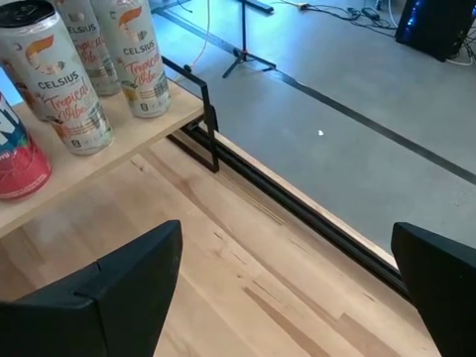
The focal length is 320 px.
To move the white can near column 123, row 15 farther from the middle of the picture, which way would it have to go, right or left?
Answer: left
Which side of the gripper, right or left, faces away from the silver can near column 103, row 69 in the camera image?
Answer: right
After the wrist spins the camera 360 degrees about its viewing axis, where does the silver can near column 103, row 69 appear, left or right?
Answer: left
